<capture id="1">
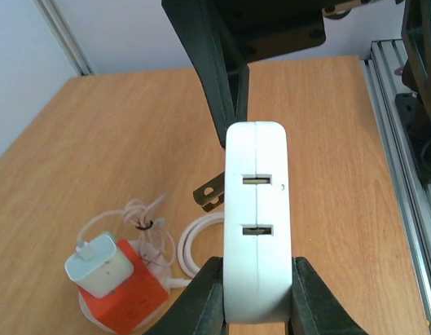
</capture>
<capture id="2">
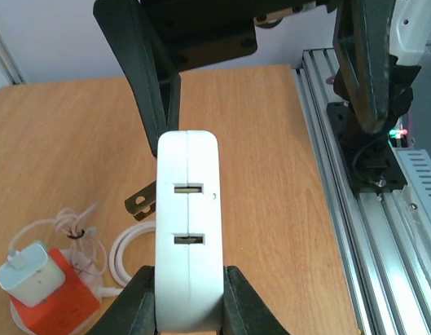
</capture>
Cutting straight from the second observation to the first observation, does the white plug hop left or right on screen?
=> right
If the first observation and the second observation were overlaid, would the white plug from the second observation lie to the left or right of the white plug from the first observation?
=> left
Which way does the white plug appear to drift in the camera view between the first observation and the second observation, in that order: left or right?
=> left
